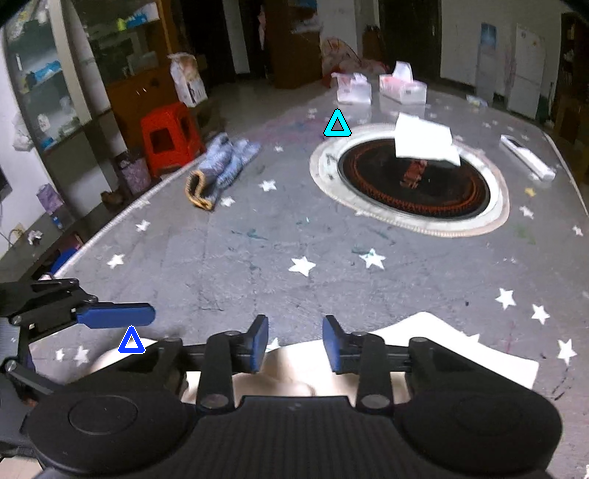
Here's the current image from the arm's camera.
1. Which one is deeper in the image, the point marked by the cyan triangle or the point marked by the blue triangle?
The point marked by the cyan triangle.
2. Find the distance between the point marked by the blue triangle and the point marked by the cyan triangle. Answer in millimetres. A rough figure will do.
~517mm.
